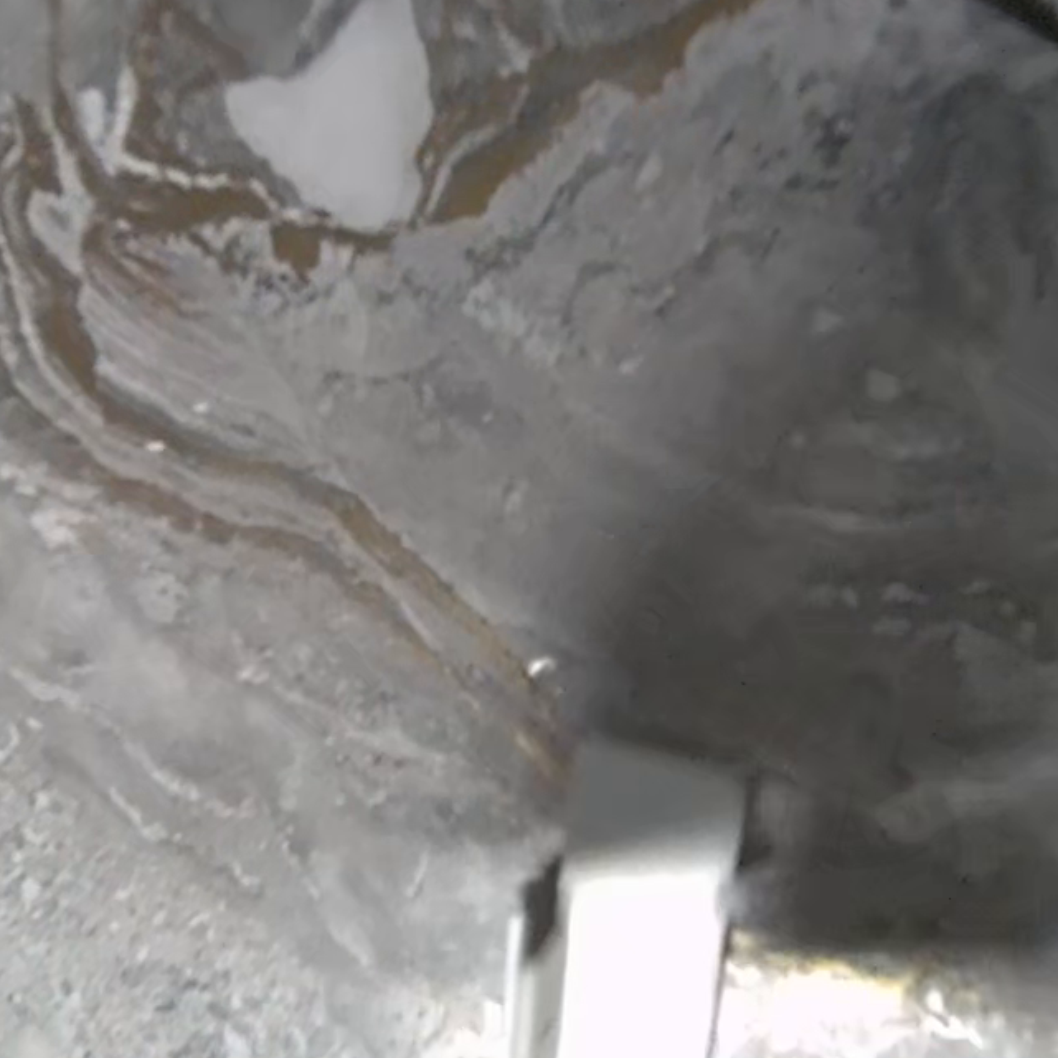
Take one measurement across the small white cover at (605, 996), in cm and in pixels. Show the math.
True size ≈ 2.3 cm
Edges: (507, 981), (719, 1015)
Apparent size = √((719 - 507)² + (1015 - 981)²) = 215 px
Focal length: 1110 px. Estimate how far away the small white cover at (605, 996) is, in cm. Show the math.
Distance from the camera = focal length · true size / apparent size = 1110 · 2.3 / 215 = 11.9 cm
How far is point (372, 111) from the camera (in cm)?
10.3
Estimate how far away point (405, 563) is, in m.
0.114
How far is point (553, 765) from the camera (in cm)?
11.4
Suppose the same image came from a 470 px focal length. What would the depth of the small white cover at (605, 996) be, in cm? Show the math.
Distance from the camera = focal length · true size / apparent size = 470 · 2.3 / 215 = 5.0 cm
